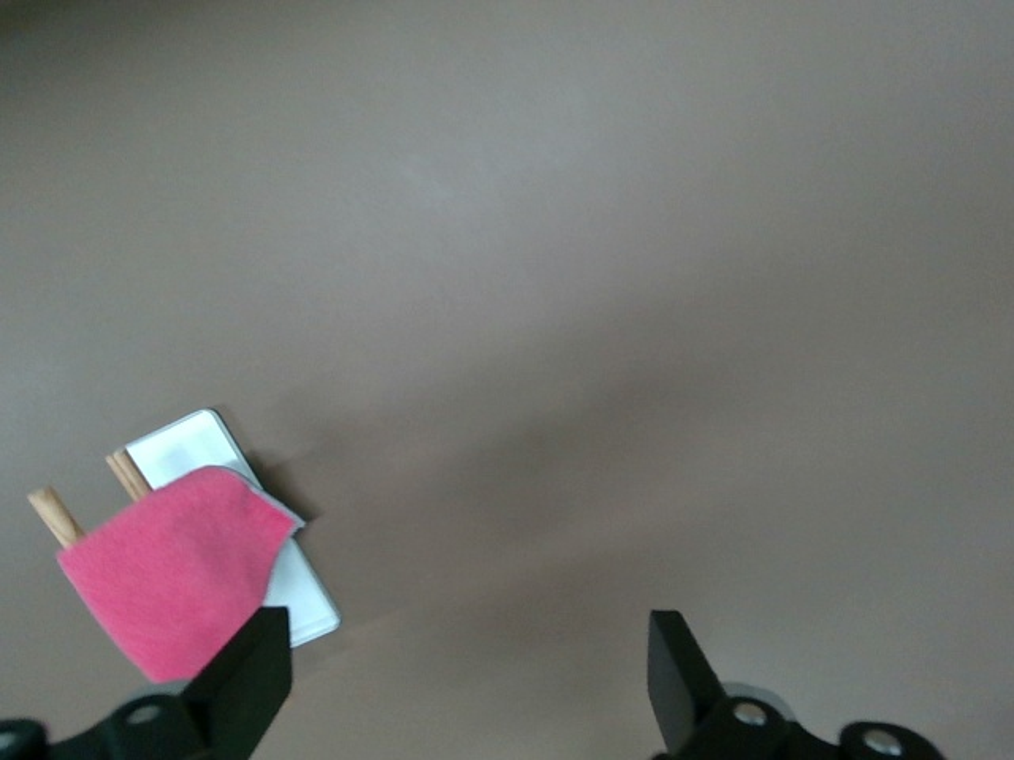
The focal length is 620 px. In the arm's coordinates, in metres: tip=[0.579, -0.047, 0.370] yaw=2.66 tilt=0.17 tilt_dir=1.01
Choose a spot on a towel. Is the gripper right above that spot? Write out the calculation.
Towel: pixel (170, 577)
Where the gripper would land: (505, 347)
Gap right in the picture: about -0.248 m
Gap up in the picture: about -0.144 m
Picture right, in the arm's axes = (cos(yaw), sin(yaw)) = (cos(2.66), sin(2.66)) = (-0.886, 0.463)
Picture up, in the arm's axes = (-sin(yaw), cos(yaw)) = (-0.463, -0.886)
Move = gap right * picture right + gap up * picture up = -0.248 * (-0.886, 0.463) + (-0.144) * (-0.463, -0.886) = (0.286, 0.013) m
New position = tip + move = (0.579, -0.047) + (0.286, 0.013) = (0.865, -0.034) m
Length of the move = sqrt(0.286^2 + 0.013^2) = 0.286 m
Lined up (within 0.02 m)? 0.286 >= 0.02, so no
